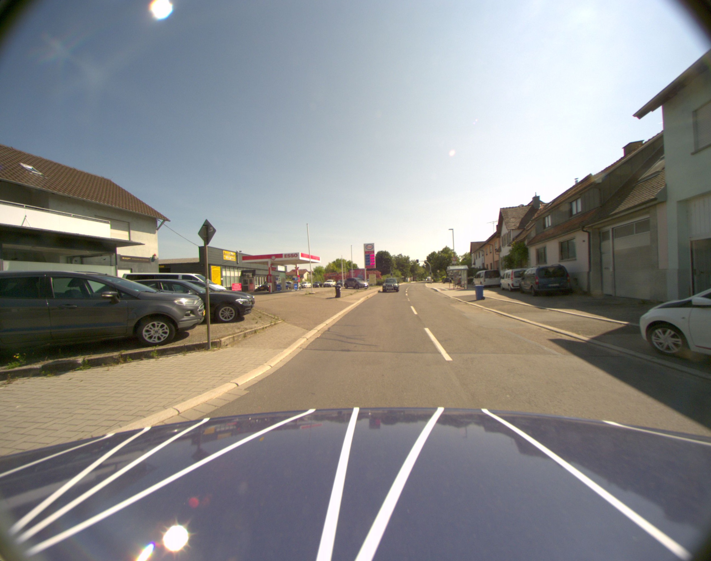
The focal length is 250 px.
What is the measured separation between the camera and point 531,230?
2224 centimetres

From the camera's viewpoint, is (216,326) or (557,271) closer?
(216,326)

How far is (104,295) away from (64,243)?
34.9 feet

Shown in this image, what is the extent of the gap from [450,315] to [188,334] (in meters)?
8.38

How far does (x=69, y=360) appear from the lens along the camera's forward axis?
16.4ft

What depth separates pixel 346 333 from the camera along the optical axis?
7641 mm

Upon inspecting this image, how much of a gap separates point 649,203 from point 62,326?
17.8 m

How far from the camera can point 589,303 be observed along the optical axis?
31.9 ft

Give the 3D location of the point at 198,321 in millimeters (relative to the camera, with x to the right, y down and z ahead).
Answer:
(-3782, 903, 5958)

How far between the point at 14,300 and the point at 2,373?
1.62 metres

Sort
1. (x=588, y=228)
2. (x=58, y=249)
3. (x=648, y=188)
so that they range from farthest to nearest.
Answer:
(x=588, y=228)
(x=58, y=249)
(x=648, y=188)

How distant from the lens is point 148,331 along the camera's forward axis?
5.10 m

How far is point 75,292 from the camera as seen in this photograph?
5512 millimetres

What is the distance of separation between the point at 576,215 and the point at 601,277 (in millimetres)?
4288

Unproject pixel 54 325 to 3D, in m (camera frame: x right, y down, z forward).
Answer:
(-5.45, 0.76, 4.50)

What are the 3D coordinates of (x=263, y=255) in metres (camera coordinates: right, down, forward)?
(-11.66, -3.51, 31.14)

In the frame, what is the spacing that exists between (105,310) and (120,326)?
39 centimetres

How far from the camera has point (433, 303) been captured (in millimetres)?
13862

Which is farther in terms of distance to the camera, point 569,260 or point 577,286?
point 569,260

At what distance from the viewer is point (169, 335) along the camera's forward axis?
17.3 ft

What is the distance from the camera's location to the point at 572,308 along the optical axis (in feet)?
30.2

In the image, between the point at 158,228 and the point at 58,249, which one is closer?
the point at 58,249

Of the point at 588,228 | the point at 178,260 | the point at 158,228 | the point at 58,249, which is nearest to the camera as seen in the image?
the point at 58,249
